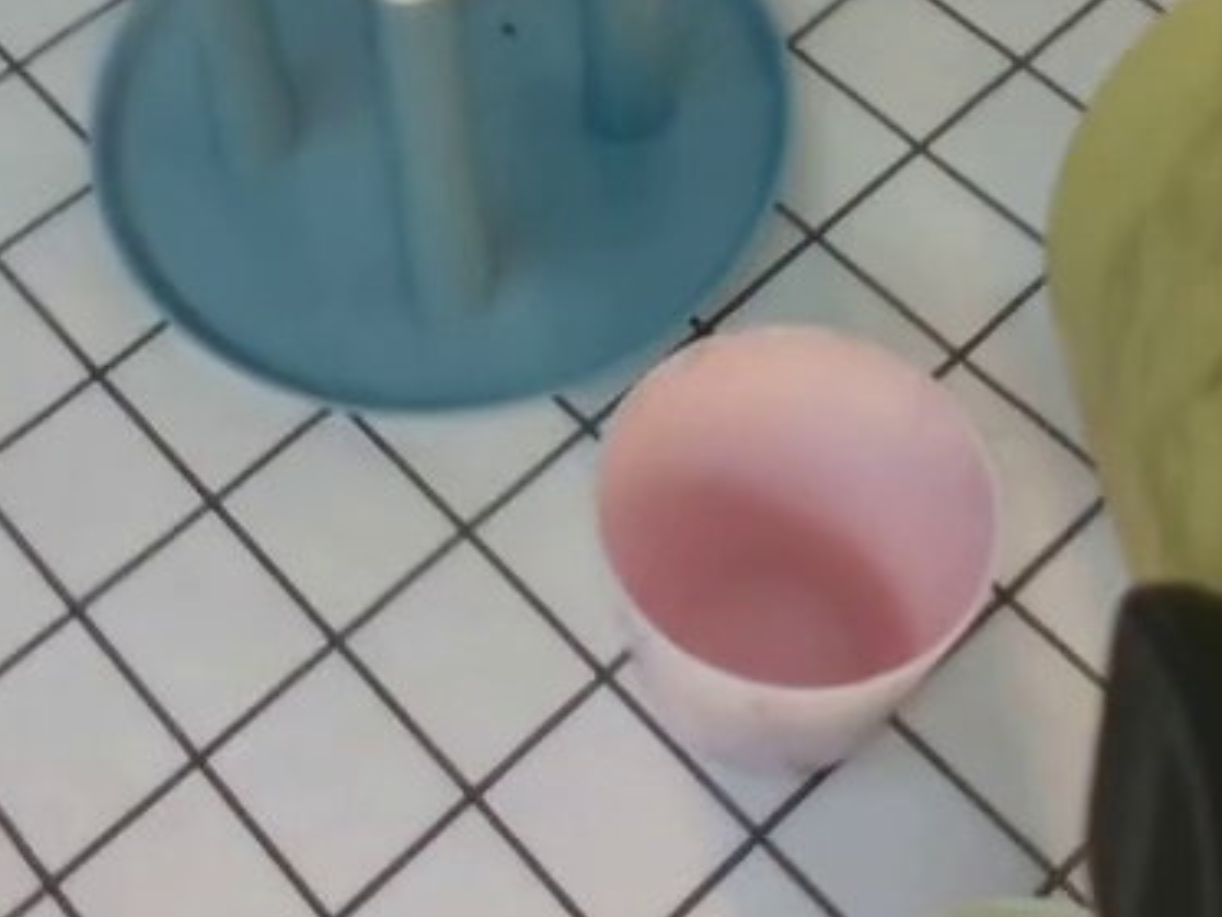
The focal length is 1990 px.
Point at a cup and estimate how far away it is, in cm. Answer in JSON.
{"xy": [799, 501], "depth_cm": 43.1}
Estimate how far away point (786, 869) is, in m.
0.425
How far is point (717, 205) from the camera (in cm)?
51.2
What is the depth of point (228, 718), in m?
0.449
